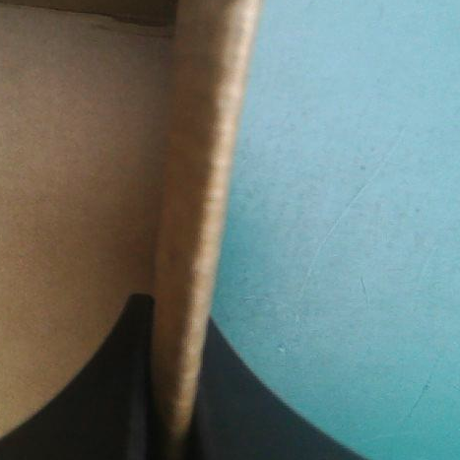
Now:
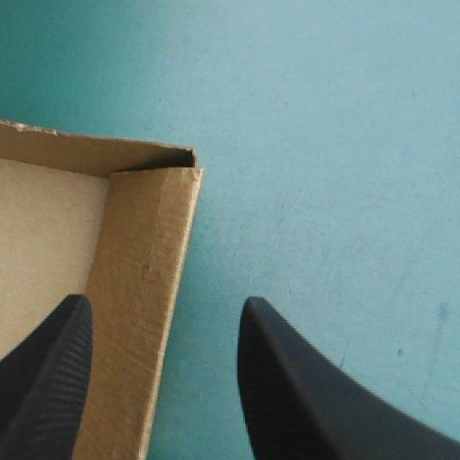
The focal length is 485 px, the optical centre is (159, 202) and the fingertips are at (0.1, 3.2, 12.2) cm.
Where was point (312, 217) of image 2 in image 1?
[405, 184]
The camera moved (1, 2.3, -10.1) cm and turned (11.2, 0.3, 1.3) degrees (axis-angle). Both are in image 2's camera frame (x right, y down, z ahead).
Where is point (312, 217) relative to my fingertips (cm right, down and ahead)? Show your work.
In image 1: (405, 184)
Lens distortion: small
Without the rotation = (405, 184) rotated by (-11.2, -0.3, -1.3) degrees = (405, 274)
Disparity in x = 405 - 312 = 93 px
Pixels from centre = 405 - 159 = 246 px
Depth = (focal length * move right - pixels from centre * move ahead) / disparity = (485 * 1 - 246 * (-10.1)) / 93 = (485 - (-2484.6)) / 93 = 2969.6 / 93 = 31.9 cm
Right of the camera = (x - centre x) * depth / focal length = (312 - 159) * 31.9 / 485 = 10.1 cm
Down from the camera = (y - centre y) * depth / focal length = (217 - 202) * 31.9 / 485 = 1.0 cm
From the fingertips = (right, down, depth) - fingertips = (10.1, 1.0, 31.9) - (0.1, 3.2, 12.2) = (10.0, -2.2, 19.7) cm
Between the fingers? no
